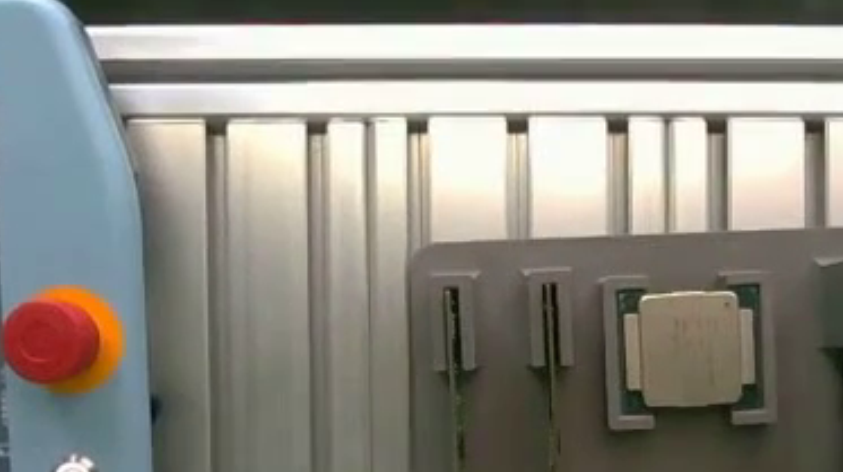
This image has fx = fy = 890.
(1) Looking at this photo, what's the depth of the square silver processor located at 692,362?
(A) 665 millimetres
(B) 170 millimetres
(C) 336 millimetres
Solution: C
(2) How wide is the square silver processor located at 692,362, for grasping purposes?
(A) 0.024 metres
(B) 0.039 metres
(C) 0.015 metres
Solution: B
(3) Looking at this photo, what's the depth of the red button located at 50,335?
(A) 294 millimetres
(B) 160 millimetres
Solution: A
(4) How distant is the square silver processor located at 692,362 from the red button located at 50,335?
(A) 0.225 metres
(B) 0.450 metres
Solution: A
